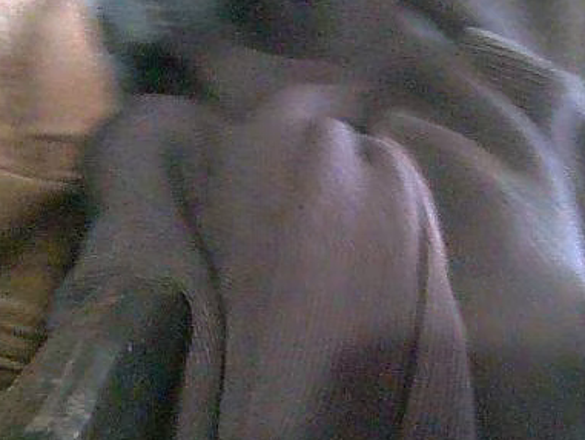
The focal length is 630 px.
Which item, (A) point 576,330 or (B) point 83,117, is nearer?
(A) point 576,330

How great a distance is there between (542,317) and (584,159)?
47 millimetres

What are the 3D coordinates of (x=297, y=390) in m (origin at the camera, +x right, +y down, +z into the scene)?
(0.001, 0.024, 0.086)

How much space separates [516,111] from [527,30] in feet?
0.12

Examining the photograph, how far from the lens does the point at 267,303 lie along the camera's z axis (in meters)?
0.10

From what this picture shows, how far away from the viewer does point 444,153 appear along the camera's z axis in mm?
115

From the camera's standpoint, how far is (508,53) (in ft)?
0.43

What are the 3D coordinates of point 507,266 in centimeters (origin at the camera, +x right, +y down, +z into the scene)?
(3.5, 0.8, 9.8)

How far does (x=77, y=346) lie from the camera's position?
7.5 centimetres

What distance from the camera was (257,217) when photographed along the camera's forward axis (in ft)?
0.34

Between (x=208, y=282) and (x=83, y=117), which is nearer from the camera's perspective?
(x=208, y=282)

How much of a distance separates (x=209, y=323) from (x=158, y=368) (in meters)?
0.01

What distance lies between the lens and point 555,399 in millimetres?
87

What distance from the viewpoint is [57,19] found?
142 millimetres

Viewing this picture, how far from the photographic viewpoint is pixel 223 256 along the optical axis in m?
0.10

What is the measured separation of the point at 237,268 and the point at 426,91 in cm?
5.8

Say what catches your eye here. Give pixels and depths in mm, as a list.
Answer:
- bunched dark grey garment (346, 271): 95 mm
